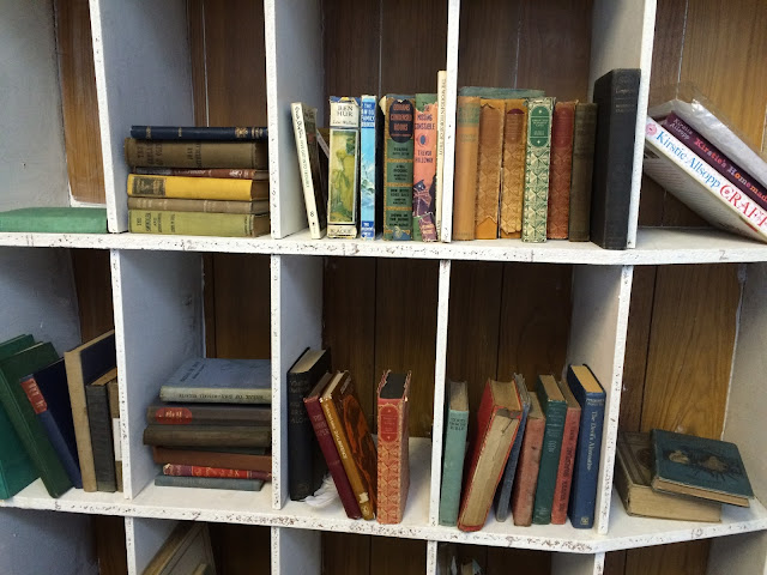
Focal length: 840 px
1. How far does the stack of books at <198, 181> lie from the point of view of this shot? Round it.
The distance between the lens and the stack of books at <198, 181> is 108 cm.
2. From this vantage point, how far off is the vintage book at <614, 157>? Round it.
The camera is separated from the vintage book at <614, 157> by 98 cm.
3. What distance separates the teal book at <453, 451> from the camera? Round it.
From the lens, the teal book at <453, 451> is about 106 cm away.
